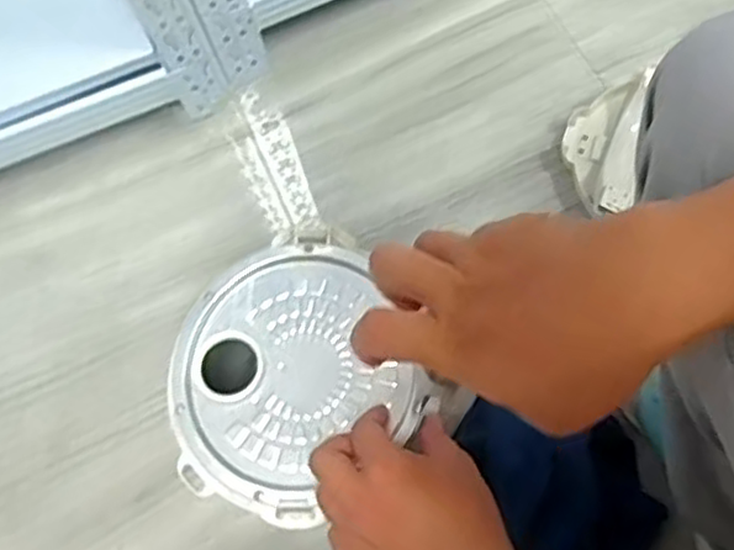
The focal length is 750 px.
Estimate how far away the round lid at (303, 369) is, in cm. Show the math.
Edge pixels: (182, 482), (380, 292)
Real size ≈ 20.7 cm
Apparent size = sqrt((380 - 182)^2 + (482 - 292)^2) = 274 px
Depth = focal length * real size / apparent size = 750 * 20.7 / 274 = 56.7 cm
